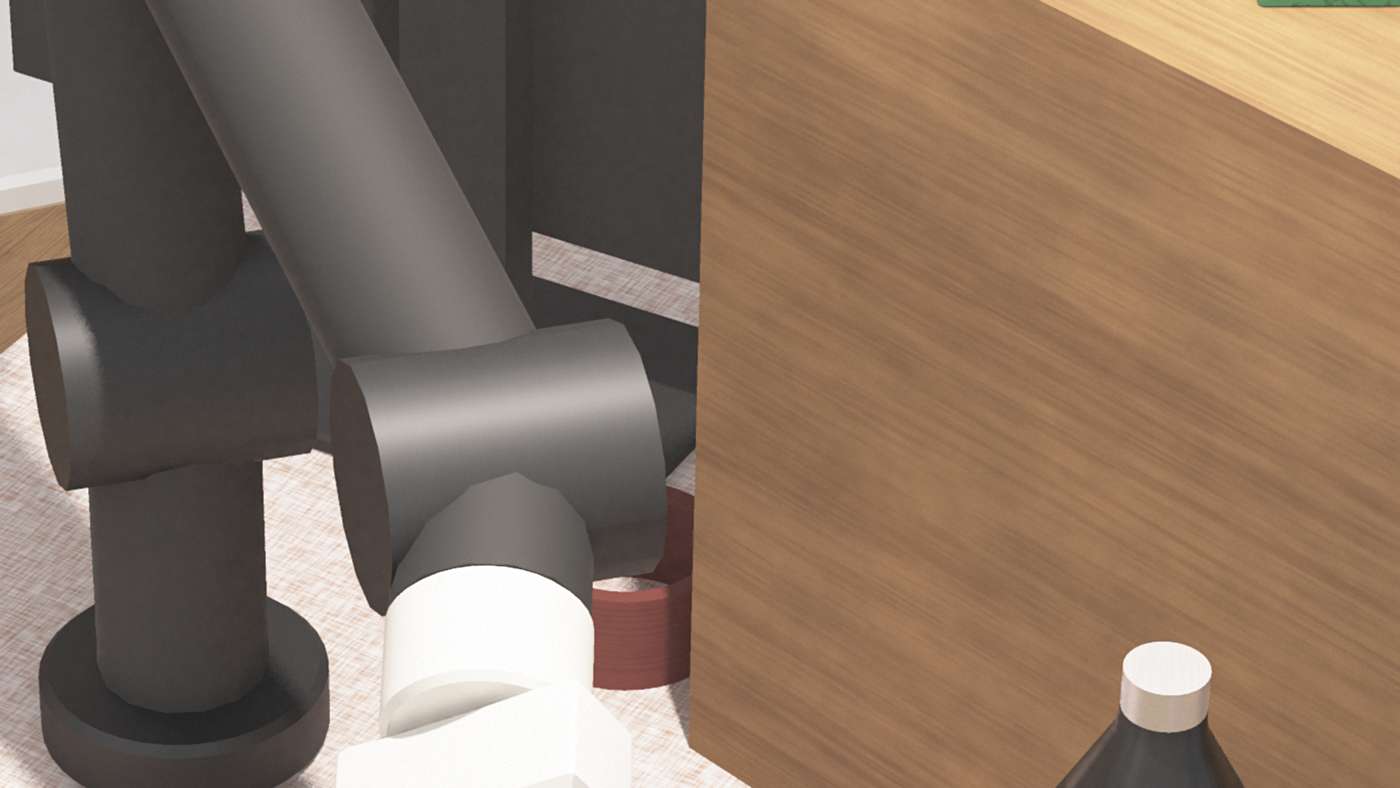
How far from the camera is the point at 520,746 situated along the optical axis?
176.9 centimetres

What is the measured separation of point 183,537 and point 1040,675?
36.4 cm

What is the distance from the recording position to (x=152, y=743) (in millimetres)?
2157

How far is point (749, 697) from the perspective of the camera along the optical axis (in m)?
2.172

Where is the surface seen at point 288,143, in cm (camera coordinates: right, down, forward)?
(-15.2, -9.3, 191.0)

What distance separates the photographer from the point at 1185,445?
1910 mm

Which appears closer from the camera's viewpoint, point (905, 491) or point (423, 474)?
point (423, 474)

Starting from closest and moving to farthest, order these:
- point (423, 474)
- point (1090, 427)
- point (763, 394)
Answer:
point (423, 474)
point (1090, 427)
point (763, 394)

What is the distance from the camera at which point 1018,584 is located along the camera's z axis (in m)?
2.013

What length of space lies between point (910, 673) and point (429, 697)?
13.58 inches

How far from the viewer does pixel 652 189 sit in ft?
7.634

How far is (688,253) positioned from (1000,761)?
36.5cm

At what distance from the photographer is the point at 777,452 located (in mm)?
2092

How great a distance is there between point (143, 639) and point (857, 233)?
371 millimetres

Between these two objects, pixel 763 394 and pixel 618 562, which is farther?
pixel 763 394

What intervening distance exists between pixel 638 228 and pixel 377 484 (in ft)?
1.719

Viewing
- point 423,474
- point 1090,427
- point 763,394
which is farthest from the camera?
point 763,394

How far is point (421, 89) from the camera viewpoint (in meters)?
2.328

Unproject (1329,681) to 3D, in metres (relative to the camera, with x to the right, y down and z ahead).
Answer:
(0.232, 0.106, 1.904)

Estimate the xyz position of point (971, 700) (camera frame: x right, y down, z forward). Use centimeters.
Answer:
(10.9, 12.3, 206.3)

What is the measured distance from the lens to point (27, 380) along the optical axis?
2.441 meters

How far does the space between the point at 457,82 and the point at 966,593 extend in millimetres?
412

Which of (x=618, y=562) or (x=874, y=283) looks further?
(x=874, y=283)
